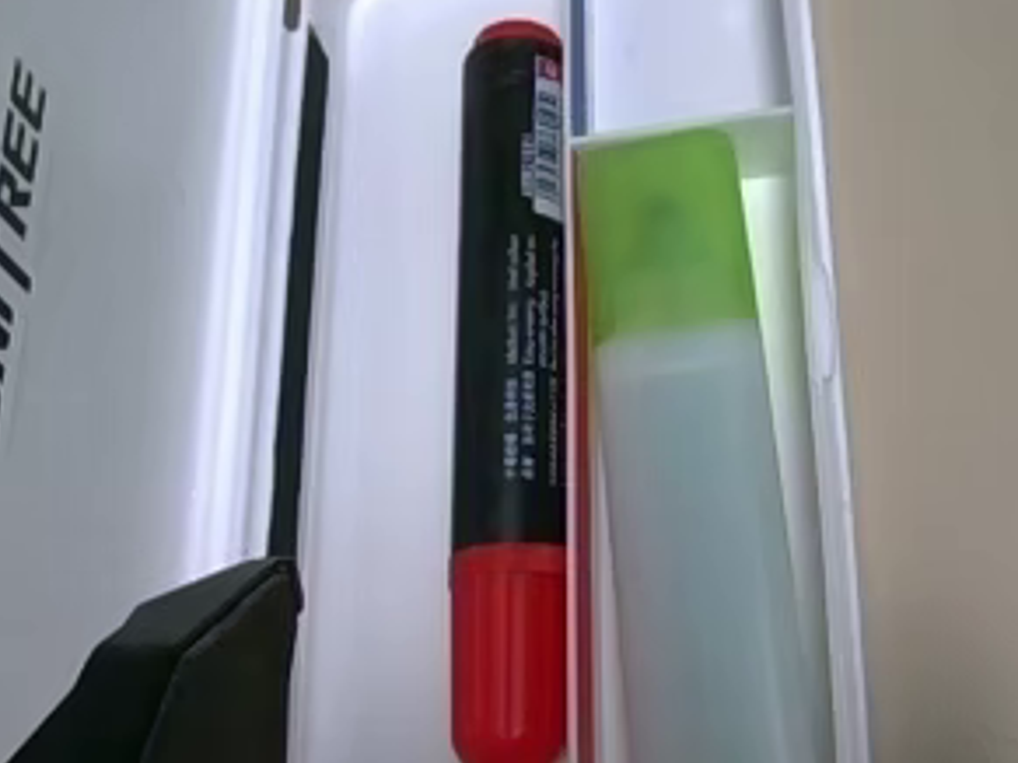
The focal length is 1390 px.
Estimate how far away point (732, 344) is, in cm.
20.2
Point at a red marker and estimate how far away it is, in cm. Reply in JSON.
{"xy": [505, 575], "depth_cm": 19.4}
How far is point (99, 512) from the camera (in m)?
0.187
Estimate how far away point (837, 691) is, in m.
0.187
